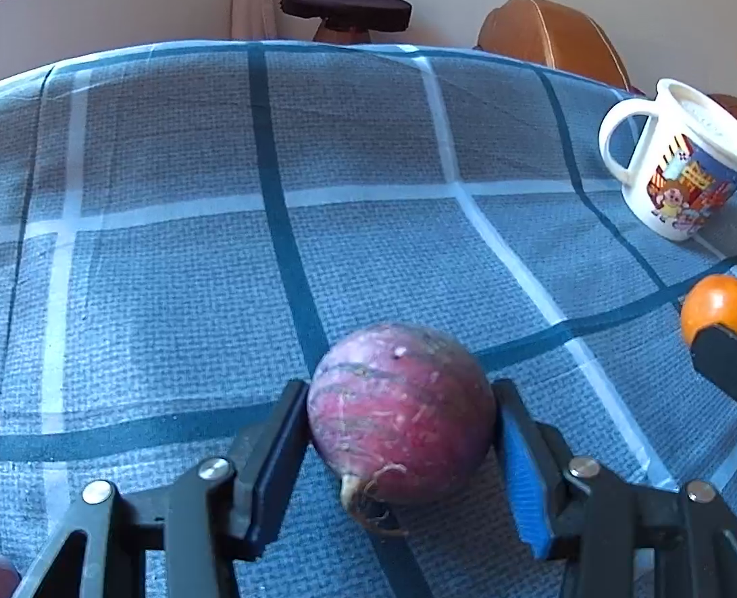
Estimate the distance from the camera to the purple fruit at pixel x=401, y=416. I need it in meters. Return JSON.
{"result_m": 0.090}
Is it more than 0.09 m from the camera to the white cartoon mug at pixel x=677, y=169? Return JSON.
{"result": true}
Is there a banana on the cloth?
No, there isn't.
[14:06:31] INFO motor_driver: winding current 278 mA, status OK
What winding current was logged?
The logged winding current was 278 mA.
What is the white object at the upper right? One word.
Mug
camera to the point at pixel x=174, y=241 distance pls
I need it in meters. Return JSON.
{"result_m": 0.171}
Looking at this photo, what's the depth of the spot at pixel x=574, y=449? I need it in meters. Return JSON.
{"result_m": 0.137}
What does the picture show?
A gripper is around a round, purplish-red root vegetable on a blue checked cloth, with a mug and an orange object off to the right.
